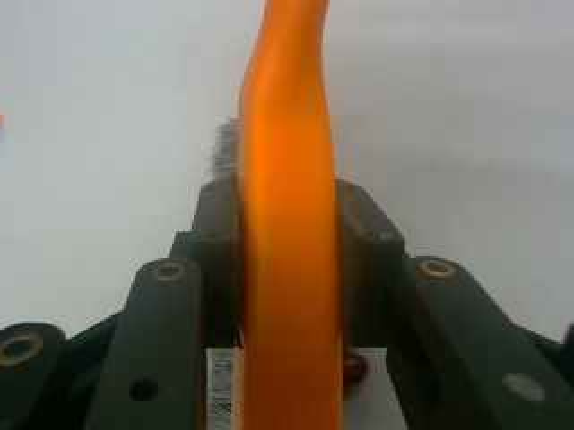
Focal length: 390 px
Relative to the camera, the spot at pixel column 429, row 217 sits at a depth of 14.0 cm.
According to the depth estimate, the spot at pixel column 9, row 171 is 20.9 cm from the camera.
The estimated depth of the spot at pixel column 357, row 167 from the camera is 15.2 cm.
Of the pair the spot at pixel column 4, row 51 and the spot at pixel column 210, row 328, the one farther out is the spot at pixel column 4, row 51.
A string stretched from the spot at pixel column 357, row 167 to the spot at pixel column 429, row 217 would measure 3.2 cm.
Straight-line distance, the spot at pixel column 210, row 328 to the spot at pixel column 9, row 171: 20.0 cm.
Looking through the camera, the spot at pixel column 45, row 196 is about 19.5 cm away.
